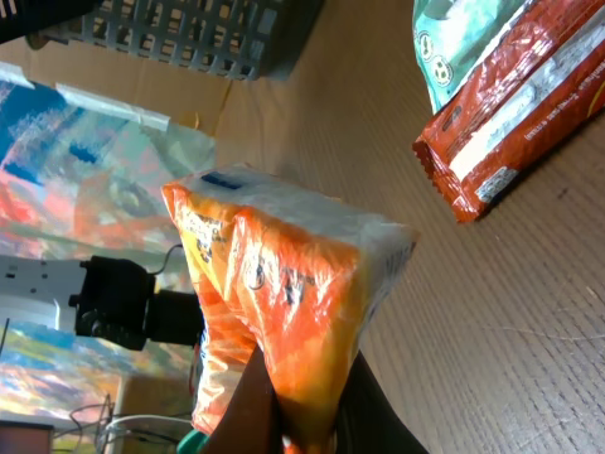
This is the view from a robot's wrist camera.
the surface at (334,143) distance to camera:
0.34 m
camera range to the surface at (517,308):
0.16 m
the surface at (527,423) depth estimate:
0.15 m
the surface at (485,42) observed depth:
0.16 m
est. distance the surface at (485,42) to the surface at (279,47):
0.36 m
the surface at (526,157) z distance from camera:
0.16 m
